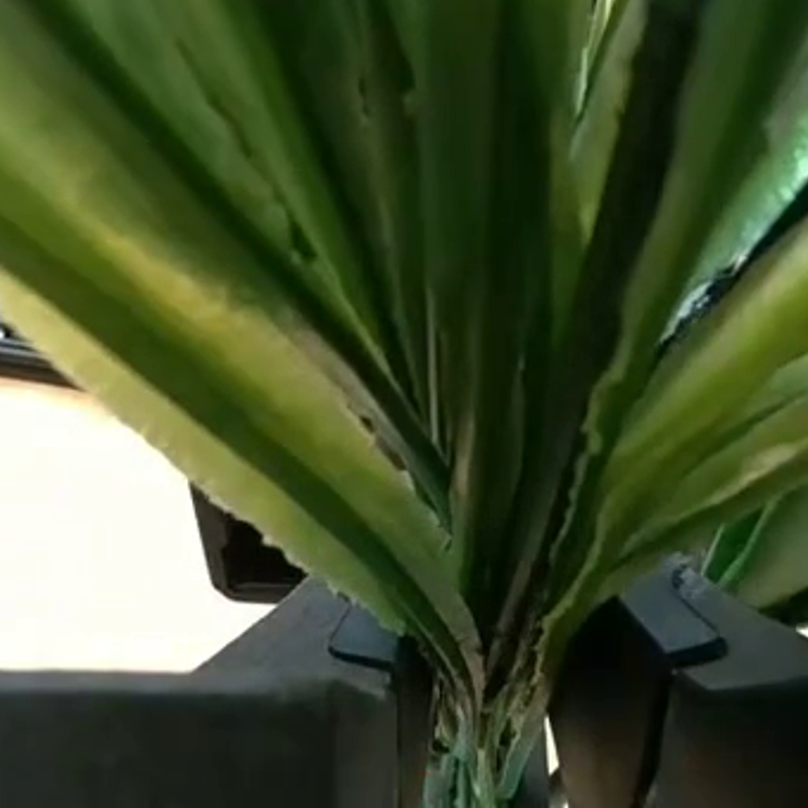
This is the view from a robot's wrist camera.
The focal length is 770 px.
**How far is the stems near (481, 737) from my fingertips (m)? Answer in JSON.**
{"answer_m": 0.03}

